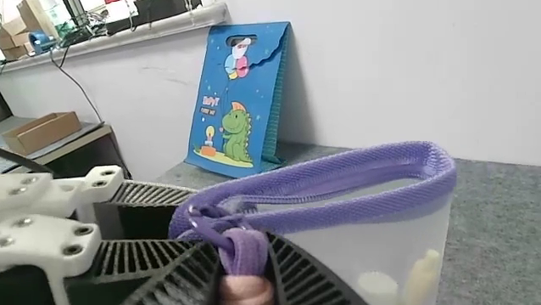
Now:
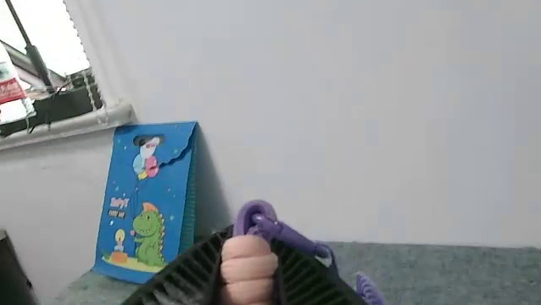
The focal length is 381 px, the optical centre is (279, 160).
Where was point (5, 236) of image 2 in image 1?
[110, 130]
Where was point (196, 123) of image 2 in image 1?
[288, 23]
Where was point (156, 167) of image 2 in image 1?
[246, 68]
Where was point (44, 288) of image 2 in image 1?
[142, 177]
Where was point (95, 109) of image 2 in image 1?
[191, 7]
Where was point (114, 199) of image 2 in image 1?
[206, 97]
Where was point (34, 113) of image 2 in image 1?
[136, 12]
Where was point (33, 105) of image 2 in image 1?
[135, 4]
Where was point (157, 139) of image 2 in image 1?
[248, 40]
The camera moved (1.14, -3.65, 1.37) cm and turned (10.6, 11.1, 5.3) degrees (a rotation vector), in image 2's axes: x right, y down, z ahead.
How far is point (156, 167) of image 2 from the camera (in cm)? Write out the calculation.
Same point in image 1: (246, 68)
Lens distortion: small
Without the rotation = (246, 68) rotated by (-10.6, -11.1, -5.3) degrees = (166, 145)
Disparity in y = 145 - 167 = -22 px
Pixels from centre = 145 - 160 = -15 px
Depth = (focal length * move down - pixels from centre * move ahead) / disparity = (381 * (-3.65) - (-15) * 1.37) / (-22) = (-1390.65 - (-20.55)) / (-22) = -1370.1 / (-22) = 62.3 cm
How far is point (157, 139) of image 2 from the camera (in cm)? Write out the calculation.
Same point in image 1: (248, 40)
Lens distortion: small
Without the rotation = (248, 40) rotated by (-10.6, -11.1, -5.3) degrees = (166, 118)
Disparity in y = 118 - 139 = -21 px
Pixels from centre = 118 - 160 = -42 px
Depth = (focal length * move down - pixels from centre * move ahead) / disparity = (381 * (-3.65) - (-42) * 1.37) / (-21) = (-1390.65 - (-57.54)) / (-21) = -1333.11 / (-21) = 63.5 cm
